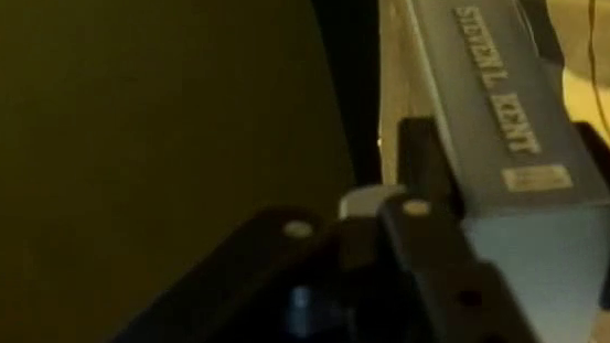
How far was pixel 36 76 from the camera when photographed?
2220mm

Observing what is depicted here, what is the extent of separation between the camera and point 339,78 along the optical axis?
247.7cm

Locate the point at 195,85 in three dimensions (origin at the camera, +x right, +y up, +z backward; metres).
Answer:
(-0.316, 0.253, -2.359)

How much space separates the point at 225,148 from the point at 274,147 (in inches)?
5.96

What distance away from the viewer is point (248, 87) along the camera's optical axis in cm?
240.6

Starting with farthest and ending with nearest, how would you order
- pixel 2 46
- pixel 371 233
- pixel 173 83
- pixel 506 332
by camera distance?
1. pixel 173 83
2. pixel 2 46
3. pixel 371 233
4. pixel 506 332

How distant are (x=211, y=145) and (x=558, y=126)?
7.562 feet

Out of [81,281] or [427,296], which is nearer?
[427,296]

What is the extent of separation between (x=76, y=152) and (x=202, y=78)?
0.407m

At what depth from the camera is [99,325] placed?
8.355 ft

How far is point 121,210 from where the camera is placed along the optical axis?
2428 millimetres

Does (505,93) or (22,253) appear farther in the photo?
(22,253)

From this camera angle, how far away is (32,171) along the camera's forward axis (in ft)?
7.580

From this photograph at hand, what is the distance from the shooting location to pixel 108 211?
7.930 ft

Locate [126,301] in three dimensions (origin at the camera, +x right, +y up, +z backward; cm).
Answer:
(-53.9, -38.9, -254.1)

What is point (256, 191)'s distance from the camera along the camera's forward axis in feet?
8.313

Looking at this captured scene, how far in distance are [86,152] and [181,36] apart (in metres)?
0.424

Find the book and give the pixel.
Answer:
(482, 53)
